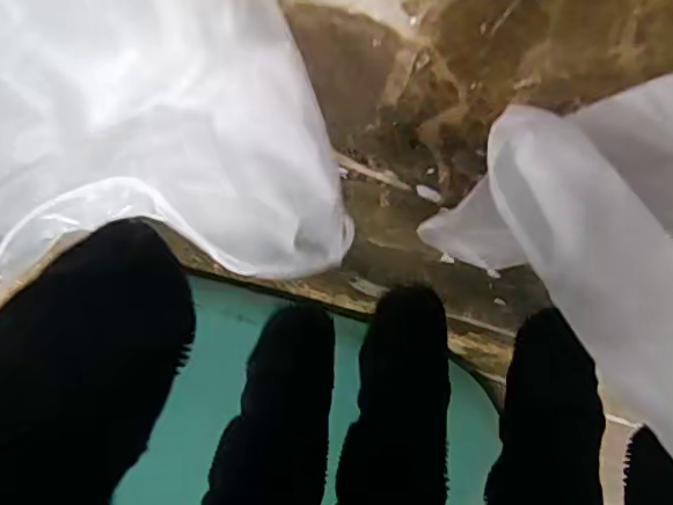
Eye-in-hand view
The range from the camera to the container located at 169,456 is 21 cm.
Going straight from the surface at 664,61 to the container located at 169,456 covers 19 cm.
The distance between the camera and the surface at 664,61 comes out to 9 cm.
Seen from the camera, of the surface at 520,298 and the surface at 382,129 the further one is the surface at 520,298.
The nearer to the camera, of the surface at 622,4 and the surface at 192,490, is the surface at 622,4.
